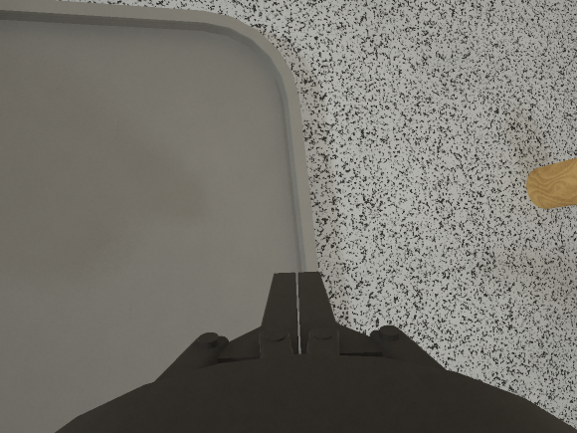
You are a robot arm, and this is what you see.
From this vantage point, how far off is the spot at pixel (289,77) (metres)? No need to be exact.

Approximately 0.24 metres

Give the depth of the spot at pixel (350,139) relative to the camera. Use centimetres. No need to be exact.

Approximately 26 centimetres

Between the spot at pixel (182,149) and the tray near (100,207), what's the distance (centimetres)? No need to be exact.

Approximately 5 centimetres

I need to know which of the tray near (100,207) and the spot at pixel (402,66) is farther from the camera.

The spot at pixel (402,66)

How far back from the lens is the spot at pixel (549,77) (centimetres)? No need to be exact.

Approximately 31 centimetres

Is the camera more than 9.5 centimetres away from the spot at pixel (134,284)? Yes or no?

Yes

